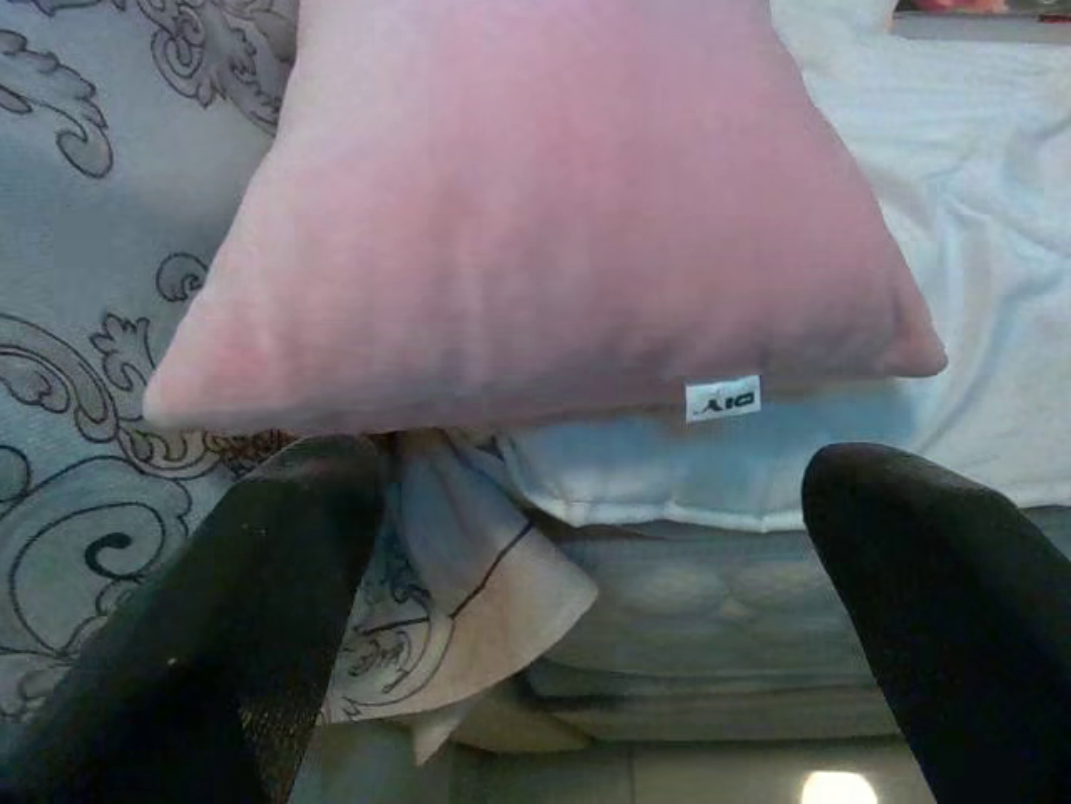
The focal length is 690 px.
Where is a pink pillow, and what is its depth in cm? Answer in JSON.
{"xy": [519, 210], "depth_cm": 22.8}
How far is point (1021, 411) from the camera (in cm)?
30.2
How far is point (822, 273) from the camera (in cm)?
24.4
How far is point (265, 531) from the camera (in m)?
0.069
